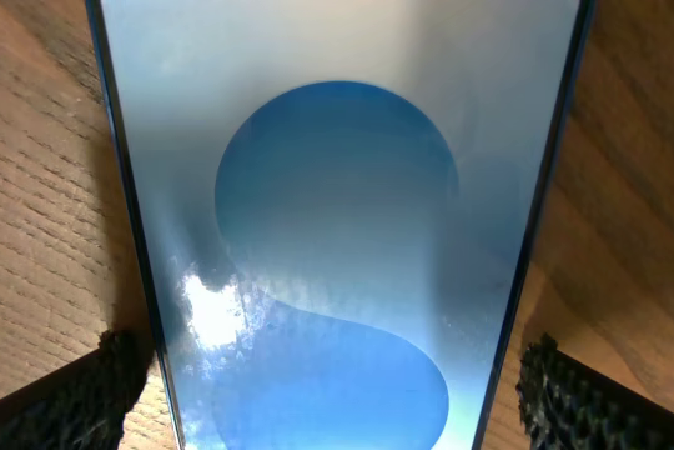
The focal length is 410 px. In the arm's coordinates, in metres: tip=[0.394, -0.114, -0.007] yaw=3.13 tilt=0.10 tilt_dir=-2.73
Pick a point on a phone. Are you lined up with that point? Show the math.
Phone: pixel (338, 125)
Going straight down, the gripper lands at: (324, 369)
Offset right in the image ~ 0.002 m
Offset up in the image ~ 0.057 m
Image right, in the arm's axes = (cos(yaw), sin(yaw)) = (cos(3.13), sin(3.13)) = (-1.000, 0.012)
Image up, in the arm's axes = (-sin(yaw), cos(yaw)) = (-0.012, -1.000)
Move = offset right * image right + offset up * image up = 0.002 * (-1.000, 0.012) + 0.057 * (-0.012, -1.000) = (-0.003, -0.057) m
Goal = tip + move = (0.394, -0.114) + (-0.003, -0.057) = (0.391, -0.171) m
Length of the move = sqrt((-0.003)**2 + (-0.057)**2) = 0.057 m
Lined up (within 0.02 m)? 0.057 >= 0.02, so no
